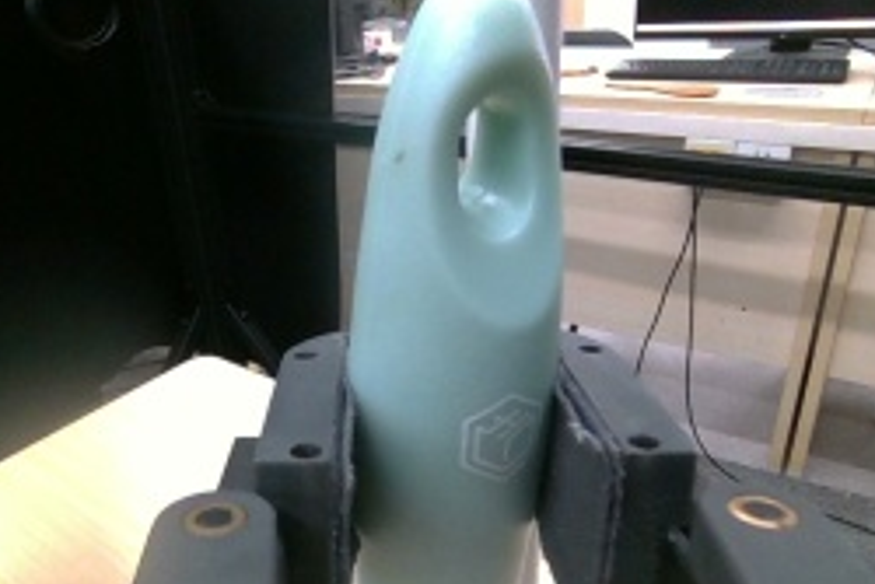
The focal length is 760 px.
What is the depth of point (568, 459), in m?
0.087
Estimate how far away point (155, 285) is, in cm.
184.2
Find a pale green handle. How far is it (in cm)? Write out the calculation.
Pixel: (453, 330)
Opposite edges: (352, 362), (552, 374)
Size in pixels = √((552 - 352)² + (374 - 362)²) = 200 px
Actual size ≈ 2.3 cm
Distance from the camera = focal length · actual size / size in pixels = 760 · 2.3 / 200 = 8.7 cm
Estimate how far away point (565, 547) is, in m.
0.088
